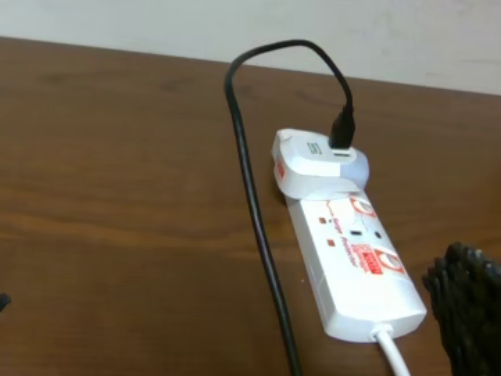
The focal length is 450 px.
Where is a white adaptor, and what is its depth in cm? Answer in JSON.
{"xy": [372, 308], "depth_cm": 27.0}
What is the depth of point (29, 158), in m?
0.39
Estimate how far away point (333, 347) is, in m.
0.27
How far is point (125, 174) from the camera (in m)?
0.38
